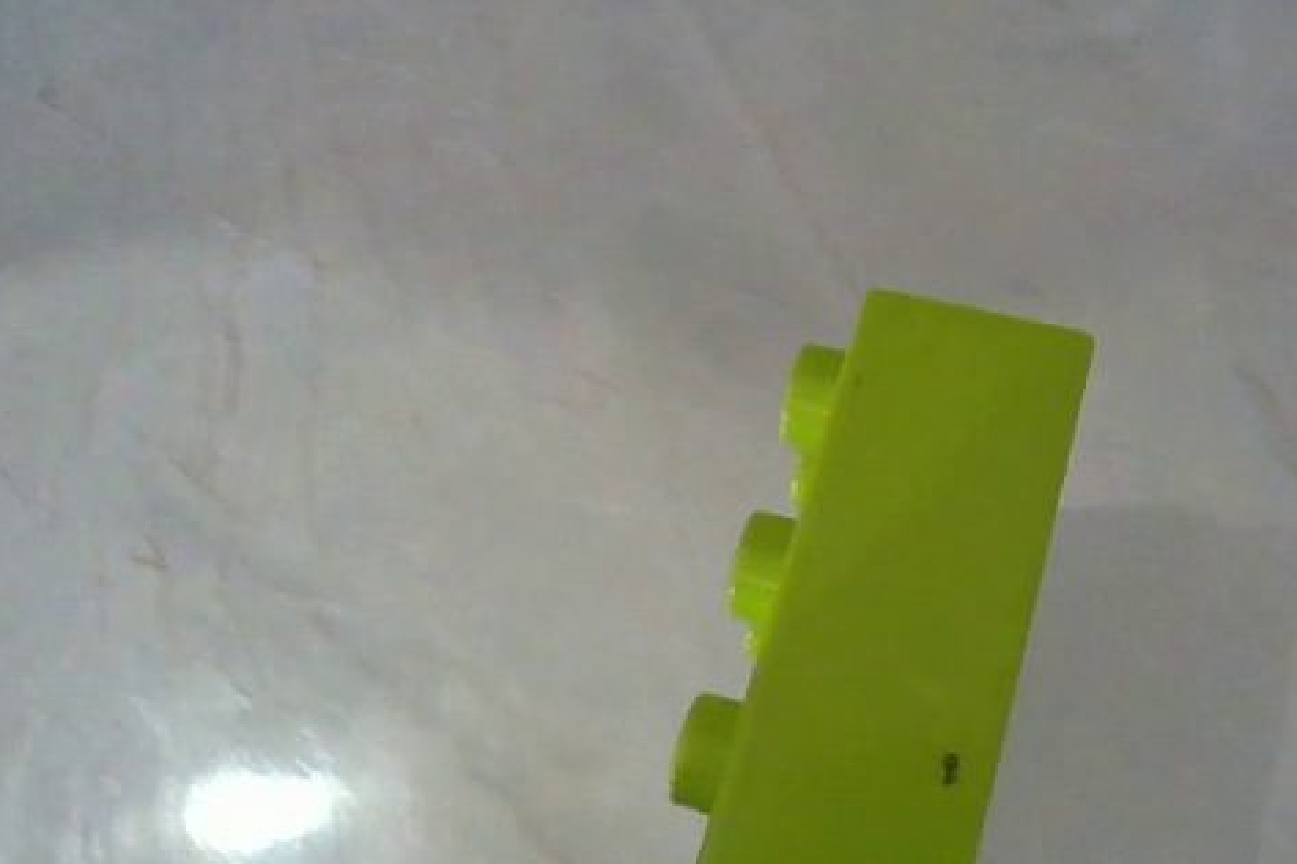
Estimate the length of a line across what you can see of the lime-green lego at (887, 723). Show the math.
Physical size ≈ 1.9 cm
Opposite edges: (747, 689), (1000, 751)
Size in pixels = √((1000 − 747)² + (751 − 689)²) = 260 px
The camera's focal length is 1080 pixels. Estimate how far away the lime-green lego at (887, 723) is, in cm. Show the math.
Distance from the camera = focal length × physical size / size in pixels = 1080 × 1.9 / 260 = 7.9 cm
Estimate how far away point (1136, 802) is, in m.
0.136
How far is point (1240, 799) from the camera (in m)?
0.135
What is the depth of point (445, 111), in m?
0.168
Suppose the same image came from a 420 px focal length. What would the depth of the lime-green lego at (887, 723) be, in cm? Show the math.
Distance from the camera = focal length × physical size / size in pixels = 420 × 1.9 / 260 = 3.1 cm
